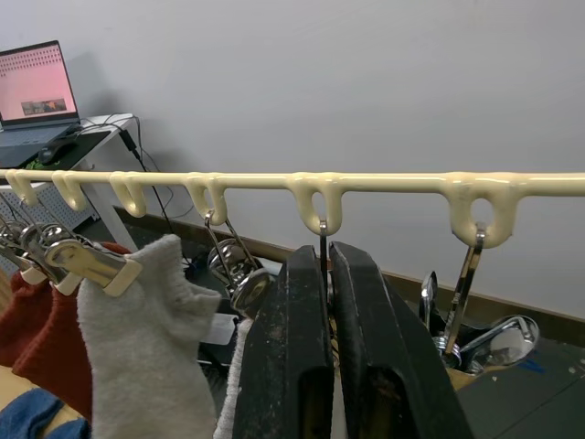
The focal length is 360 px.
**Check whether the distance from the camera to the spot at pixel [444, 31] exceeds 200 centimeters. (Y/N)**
N.

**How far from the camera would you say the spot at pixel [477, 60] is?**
Roughly 67.9 centimeters.

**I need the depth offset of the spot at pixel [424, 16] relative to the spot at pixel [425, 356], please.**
Roughly 61.2 centimeters.

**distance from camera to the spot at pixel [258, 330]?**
Roughly 6.7 centimeters.

